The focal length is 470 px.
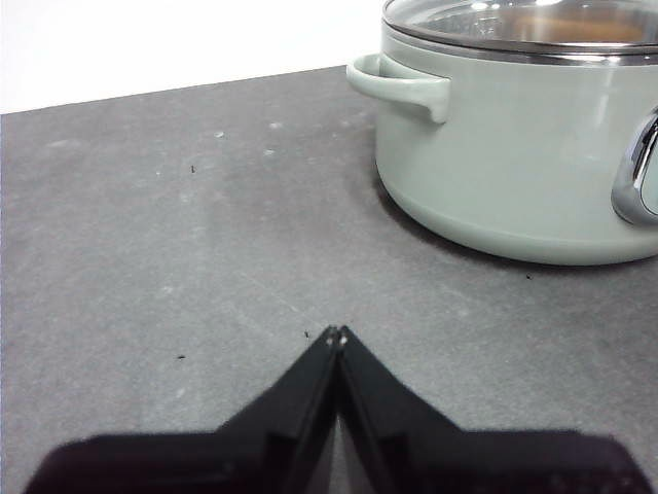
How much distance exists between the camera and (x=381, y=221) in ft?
1.21

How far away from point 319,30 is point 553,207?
1.846 feet

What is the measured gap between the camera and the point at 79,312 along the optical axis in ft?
1.01

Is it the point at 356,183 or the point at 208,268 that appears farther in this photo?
the point at 356,183

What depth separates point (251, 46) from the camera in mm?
699

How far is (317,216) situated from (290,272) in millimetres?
73

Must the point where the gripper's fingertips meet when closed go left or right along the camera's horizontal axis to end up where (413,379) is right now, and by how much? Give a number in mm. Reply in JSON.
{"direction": "right", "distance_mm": 41}

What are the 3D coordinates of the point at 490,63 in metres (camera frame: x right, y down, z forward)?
(0.077, -0.092, 0.233)

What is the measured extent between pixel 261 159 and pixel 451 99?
26.6 centimetres

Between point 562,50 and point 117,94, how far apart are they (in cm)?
65.4

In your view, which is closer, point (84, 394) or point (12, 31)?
point (84, 394)

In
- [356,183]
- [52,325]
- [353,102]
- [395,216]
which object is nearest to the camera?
[52,325]

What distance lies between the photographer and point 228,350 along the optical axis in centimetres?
27.3

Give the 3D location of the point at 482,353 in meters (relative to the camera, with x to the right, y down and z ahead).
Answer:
(0.080, 0.058, 0.257)

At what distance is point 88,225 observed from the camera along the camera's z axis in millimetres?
398

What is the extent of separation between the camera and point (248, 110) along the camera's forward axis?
0.60 meters

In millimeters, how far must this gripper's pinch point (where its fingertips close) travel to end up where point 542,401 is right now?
148

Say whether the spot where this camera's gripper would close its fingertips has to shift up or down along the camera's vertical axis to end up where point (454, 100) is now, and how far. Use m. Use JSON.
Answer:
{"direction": "up", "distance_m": 0.107}

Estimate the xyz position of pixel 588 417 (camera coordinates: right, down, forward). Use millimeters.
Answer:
(119, 80, 221)

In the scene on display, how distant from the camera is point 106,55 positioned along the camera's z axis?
66.0cm

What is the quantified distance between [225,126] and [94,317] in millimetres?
324

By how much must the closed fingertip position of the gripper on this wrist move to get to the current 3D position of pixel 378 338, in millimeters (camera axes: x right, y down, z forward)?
(25, 26, 139)

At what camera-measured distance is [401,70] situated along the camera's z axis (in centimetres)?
27.5

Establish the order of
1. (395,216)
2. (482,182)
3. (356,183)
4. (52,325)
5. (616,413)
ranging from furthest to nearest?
(356,183)
(395,216)
(52,325)
(482,182)
(616,413)

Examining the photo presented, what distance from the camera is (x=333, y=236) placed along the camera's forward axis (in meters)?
0.36

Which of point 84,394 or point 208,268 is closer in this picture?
point 84,394

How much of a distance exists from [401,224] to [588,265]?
0.431ft
